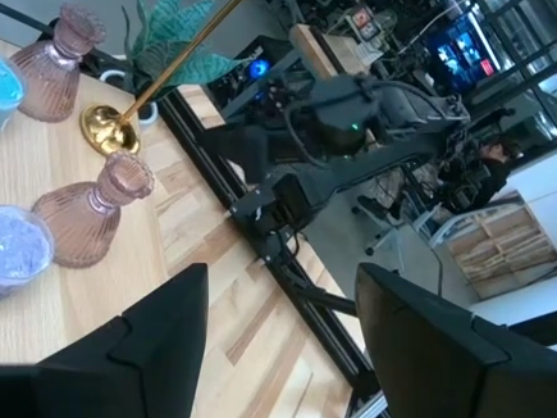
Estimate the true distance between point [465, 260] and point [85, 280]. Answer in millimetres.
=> Roughly 5495 mm in a straight line.
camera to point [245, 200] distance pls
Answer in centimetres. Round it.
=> Close to 78 cm.
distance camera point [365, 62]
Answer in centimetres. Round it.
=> Point [365, 62] sits about 253 cm away.
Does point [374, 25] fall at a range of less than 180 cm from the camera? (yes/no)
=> No.
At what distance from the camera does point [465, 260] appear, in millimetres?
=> The depth is 5220 mm.
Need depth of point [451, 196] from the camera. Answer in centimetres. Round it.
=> 214 cm, roughly.
